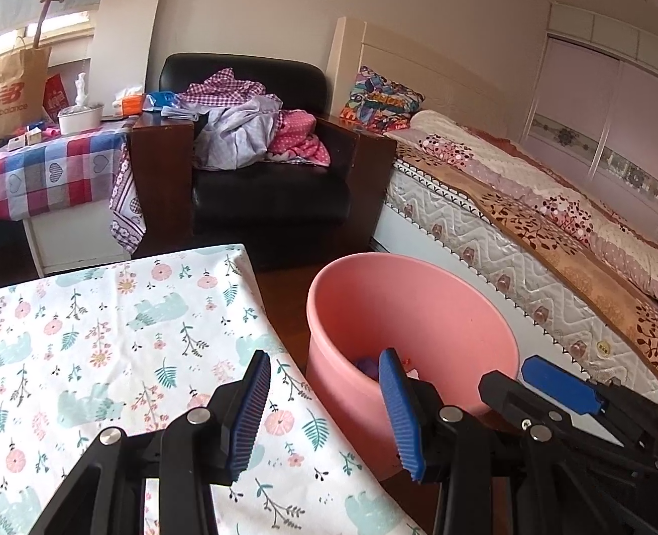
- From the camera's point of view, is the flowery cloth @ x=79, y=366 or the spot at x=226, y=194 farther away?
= spot at x=226, y=194
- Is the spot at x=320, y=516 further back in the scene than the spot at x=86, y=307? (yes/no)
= no
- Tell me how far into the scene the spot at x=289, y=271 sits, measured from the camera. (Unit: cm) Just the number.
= 120.1
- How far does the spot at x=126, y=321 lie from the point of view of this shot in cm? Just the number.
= 25.1
